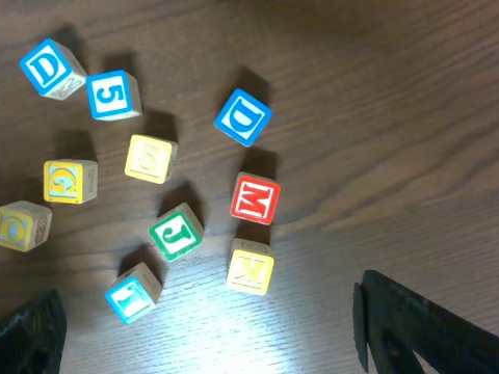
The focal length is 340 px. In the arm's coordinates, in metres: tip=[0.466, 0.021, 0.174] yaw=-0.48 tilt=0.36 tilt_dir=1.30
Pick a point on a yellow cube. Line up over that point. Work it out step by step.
Yellow cube: at (153, 152)
Going straight down, the gripper lands at: (220, 211)
Gap right in the picture ≈ -0.047 m
Gap up in the picture ≈ 0.048 m
Picture right, in the arm's axes = (cos(yaw), sin(yaw)) = (cos(-0.48), sin(-0.48)) = (0.887, -0.462)
Picture up, in the arm's axes = (-sin(yaw), cos(yaw)) = (0.462, 0.887)
Move = gap right · picture right + gap up · picture up = -0.047 · (0.887, -0.462) + 0.048 · (0.462, 0.887) = (-0.020, 0.064) m
Goal = tip + move = (0.466, 0.021) + (-0.020, 0.064) = (0.446, 0.085) m
Length of the move = √((-0.020)² + 0.064²) = 0.067 m
Already lined up (within 0.02 m)? 0.067 ≥ 0.02, so no
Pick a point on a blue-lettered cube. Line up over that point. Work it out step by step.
Blue-lettered cube: at (244, 114)
Going straight down, the gripper lands at: (220, 211)
Gap right in the picture ≈ 0.018 m
Gap up in the picture ≈ 0.074 m
Picture right, in the arm's axes = (cos(yaw), sin(yaw)) = (cos(-0.48), sin(-0.48)) = (0.887, -0.462)
Picture up, in the arm's axes = (-sin(yaw), cos(yaw)) = (0.462, 0.887)
Move = gap right · picture right + gap up · picture up = 0.018 · (0.887, -0.462) + 0.074 · (0.462, 0.887) = (0.050, 0.057) m
Goal = tip + move = (0.466, 0.021) + (0.050, 0.057) = (0.516, 0.078) m
Length of the move = √(0.050² + 0.057²) = 0.076 m
Already lined up (within 0.02 m)? 0.076 ≥ 0.02, so no
